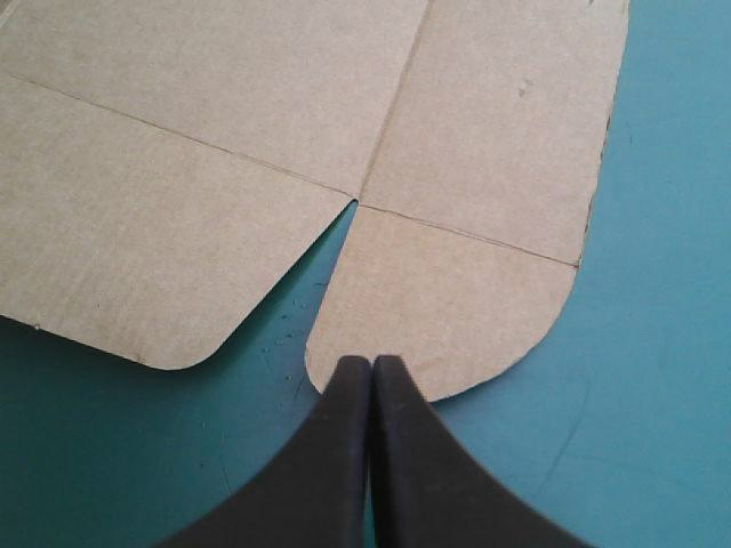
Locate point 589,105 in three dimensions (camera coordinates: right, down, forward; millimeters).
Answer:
(91, -57, 230)

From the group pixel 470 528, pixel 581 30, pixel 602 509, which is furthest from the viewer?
pixel 581 30

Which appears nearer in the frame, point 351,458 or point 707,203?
point 351,458

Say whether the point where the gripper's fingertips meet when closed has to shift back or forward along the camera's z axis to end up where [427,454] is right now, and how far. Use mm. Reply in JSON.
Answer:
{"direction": "back", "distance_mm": 41}

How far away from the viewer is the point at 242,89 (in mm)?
237

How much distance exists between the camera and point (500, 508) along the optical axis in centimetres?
6.8

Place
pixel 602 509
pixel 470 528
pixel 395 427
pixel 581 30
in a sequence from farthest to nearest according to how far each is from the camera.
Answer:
pixel 581 30, pixel 602 509, pixel 395 427, pixel 470 528

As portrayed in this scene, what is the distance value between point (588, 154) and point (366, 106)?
0.294 ft

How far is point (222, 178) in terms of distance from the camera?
0.715ft

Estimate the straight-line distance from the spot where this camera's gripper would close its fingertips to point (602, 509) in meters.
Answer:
0.10

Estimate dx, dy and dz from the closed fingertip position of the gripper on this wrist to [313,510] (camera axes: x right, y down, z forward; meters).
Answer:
(-0.007, -0.002, -0.056)

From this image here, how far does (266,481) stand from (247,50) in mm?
210

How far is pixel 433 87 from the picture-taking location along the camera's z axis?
234 mm

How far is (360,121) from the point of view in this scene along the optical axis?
0.23 metres

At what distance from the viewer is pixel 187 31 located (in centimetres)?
25.0

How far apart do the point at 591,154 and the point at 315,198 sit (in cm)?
10.8

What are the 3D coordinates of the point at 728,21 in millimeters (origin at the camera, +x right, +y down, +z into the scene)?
(155, -96, 242)

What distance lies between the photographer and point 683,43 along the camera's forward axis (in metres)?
0.24

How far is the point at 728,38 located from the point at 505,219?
0.421 feet

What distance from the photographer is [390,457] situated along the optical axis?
0.08m

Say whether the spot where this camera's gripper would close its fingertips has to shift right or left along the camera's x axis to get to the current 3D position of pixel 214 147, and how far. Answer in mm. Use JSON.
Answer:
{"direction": "left", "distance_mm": 61}

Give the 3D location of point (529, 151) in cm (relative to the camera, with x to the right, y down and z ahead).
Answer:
(6.4, -3.8, 22.1)

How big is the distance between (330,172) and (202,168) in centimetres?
5.1

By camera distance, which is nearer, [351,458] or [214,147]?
[351,458]

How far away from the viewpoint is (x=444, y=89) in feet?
0.77

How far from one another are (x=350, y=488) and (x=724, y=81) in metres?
0.24

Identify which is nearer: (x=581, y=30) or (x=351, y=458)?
(x=351, y=458)
